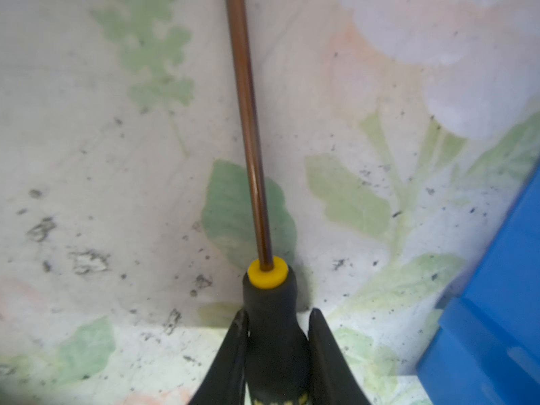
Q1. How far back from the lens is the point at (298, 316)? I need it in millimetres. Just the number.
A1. 101

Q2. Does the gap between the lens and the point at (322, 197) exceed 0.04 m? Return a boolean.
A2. True

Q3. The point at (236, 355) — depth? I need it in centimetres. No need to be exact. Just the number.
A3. 7

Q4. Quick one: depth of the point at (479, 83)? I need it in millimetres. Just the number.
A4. 74

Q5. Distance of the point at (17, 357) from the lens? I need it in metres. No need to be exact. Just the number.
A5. 0.09

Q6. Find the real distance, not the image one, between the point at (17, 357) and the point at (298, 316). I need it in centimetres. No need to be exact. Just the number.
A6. 11

